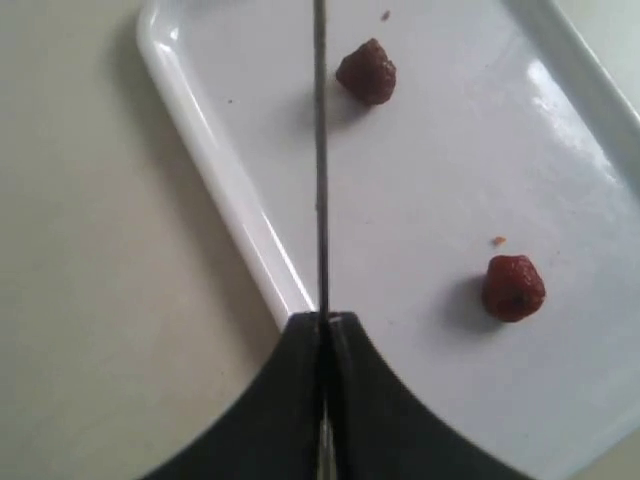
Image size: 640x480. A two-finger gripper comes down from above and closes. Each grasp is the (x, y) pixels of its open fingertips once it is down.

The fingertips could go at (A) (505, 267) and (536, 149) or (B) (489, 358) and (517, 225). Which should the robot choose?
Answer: B

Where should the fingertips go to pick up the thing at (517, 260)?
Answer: [[458, 290], [555, 291]]

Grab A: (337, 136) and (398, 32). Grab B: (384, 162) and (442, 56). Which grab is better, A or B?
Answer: A

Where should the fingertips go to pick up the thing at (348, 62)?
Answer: [[337, 112], [395, 54]]

